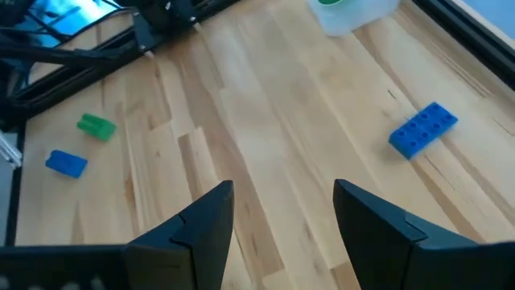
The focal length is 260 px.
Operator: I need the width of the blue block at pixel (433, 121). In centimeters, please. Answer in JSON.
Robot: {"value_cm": 3.2}
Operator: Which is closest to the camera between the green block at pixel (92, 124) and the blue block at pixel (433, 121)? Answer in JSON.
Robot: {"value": "blue block"}
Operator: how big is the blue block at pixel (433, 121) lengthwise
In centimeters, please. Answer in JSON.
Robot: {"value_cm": 6.7}
